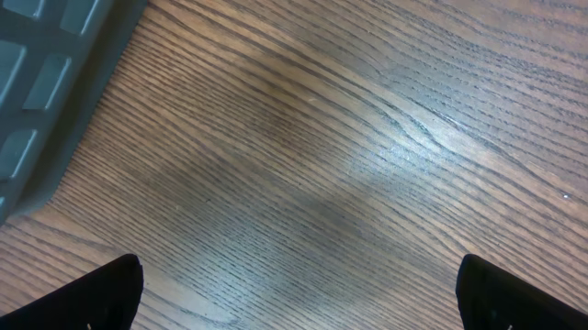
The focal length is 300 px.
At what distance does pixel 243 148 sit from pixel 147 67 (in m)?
0.074

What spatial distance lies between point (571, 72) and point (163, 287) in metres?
0.261

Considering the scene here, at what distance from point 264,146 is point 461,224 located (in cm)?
11.9

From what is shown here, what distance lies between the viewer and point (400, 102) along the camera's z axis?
0.530 feet

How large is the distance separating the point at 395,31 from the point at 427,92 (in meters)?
0.037

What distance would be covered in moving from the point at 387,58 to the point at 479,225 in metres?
0.105

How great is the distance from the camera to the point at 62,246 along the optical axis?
0.629ft

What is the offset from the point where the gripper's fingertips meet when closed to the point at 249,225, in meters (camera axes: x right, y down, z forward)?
(-0.027, 0.002, 0.082)

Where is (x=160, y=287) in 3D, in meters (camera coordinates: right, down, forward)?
(-0.086, 0.077, 0.188)

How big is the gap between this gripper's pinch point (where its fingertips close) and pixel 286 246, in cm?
8.3

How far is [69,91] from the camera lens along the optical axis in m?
0.137

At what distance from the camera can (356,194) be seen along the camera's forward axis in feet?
0.556

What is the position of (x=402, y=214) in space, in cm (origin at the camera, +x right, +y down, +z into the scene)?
(6.0, 2.7, 16.8)

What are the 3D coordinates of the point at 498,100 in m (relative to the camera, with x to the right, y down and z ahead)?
(0.107, -0.035, 0.157)

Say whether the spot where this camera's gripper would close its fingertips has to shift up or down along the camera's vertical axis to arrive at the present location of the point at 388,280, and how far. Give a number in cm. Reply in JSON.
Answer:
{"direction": "down", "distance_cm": 3.3}

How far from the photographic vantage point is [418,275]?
171 millimetres

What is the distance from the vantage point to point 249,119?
0.170 m

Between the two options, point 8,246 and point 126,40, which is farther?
point 8,246

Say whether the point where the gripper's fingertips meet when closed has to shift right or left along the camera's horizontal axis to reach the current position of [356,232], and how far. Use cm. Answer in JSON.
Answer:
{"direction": "right", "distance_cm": 3.6}

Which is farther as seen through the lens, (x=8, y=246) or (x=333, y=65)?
(x=8, y=246)

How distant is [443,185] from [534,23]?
0.094m

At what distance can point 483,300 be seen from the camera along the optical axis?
0.075 meters

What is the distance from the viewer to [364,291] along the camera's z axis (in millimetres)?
175

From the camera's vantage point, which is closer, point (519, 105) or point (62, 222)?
point (519, 105)

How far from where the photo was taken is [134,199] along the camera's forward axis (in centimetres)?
18.3
